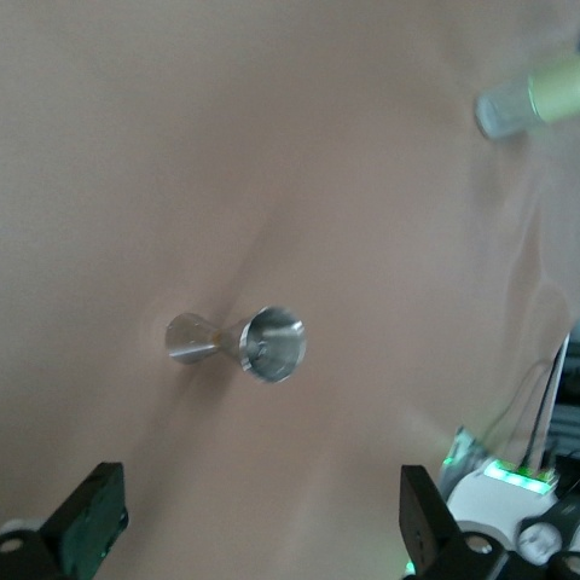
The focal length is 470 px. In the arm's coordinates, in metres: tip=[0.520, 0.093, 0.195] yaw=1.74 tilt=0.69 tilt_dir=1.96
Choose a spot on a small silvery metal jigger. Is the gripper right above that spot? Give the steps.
Small silvery metal jigger: pixel (267, 343)
Where the gripper would land: (92, 397)
Gap right in the picture ≈ 0.079 m
Gap up in the picture ≈ 0.038 m
Picture right, in the arm's axes = (cos(yaw), sin(yaw)) = (cos(1.74), sin(1.74)) = (-0.168, 0.986)
Picture up, in the arm's axes = (-sin(yaw), cos(yaw)) = (-0.986, -0.168)
Move = gap right * picture right + gap up * picture up = 0.079 * (-0.168, 0.986) + 0.038 * (-0.986, -0.168) = (-0.051, 0.072) m
Target = tip + move = (0.520, 0.093) + (-0.051, 0.072) = (0.469, 0.165) m
Distance to move = sqrt((-0.051)^2 + 0.072^2) = 0.088 m
Lined up (within 0.02 m)? 0.088 >= 0.02, so no
